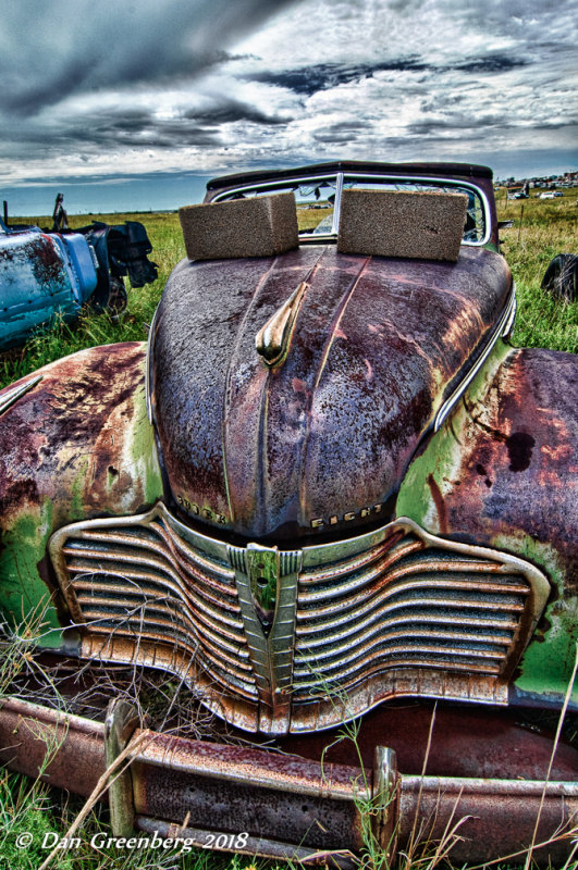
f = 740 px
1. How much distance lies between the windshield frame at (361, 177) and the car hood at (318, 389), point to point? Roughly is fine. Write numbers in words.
One hundred sixty-six centimetres
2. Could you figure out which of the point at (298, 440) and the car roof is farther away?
The car roof
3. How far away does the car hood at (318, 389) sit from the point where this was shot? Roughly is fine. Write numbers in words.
One hundred ninety centimetres
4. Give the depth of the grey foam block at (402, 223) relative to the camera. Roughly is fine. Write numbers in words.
Two hundred sixty-three centimetres
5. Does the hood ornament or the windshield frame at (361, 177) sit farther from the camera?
The windshield frame
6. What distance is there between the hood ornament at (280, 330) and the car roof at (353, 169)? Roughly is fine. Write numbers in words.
One hundred fifty-seven centimetres
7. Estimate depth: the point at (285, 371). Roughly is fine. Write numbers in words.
One hundred ninety-two centimetres
